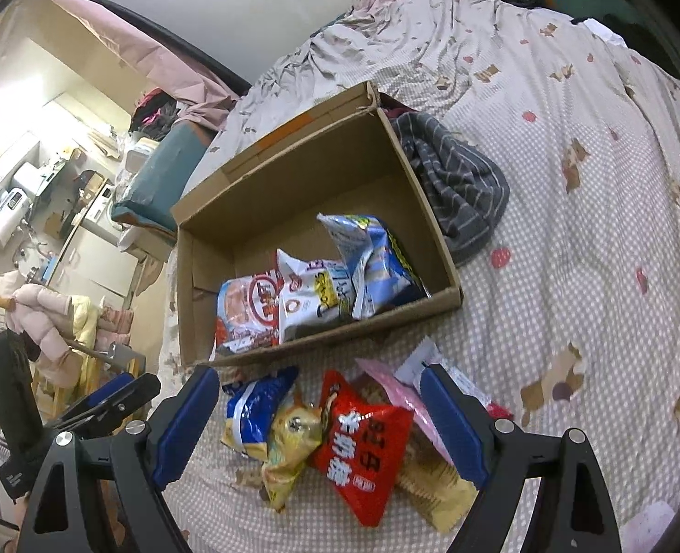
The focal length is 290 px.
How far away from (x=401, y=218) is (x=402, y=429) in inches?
8.45

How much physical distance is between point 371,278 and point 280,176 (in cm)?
16.5

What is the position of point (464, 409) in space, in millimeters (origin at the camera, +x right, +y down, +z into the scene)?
(41, 42, 79)

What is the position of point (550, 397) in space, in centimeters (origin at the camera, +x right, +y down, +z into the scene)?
(16.1, 8.6, 15.6)

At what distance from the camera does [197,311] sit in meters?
0.31

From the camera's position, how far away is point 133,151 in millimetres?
644

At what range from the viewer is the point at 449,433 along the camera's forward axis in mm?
81

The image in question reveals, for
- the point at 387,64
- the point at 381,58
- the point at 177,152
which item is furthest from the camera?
the point at 177,152

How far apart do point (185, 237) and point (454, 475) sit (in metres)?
0.38

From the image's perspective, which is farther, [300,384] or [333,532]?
[300,384]

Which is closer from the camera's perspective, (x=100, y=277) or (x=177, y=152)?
(x=177, y=152)

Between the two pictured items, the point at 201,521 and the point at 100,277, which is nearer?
the point at 201,521

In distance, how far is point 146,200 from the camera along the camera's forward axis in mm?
525

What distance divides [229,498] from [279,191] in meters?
0.37

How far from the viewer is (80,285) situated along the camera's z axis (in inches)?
65.91

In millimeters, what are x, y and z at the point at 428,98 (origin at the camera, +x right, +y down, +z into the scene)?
(160, -313, 413)

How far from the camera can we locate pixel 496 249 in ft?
0.79

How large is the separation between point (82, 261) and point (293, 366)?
2.67 metres

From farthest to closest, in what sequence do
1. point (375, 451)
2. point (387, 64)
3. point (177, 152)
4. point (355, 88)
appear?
point (177, 152)
point (387, 64)
point (355, 88)
point (375, 451)

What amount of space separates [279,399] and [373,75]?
605 millimetres

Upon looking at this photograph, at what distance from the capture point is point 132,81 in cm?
95.5

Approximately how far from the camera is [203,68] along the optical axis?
873 millimetres

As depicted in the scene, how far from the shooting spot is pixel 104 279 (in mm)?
1929
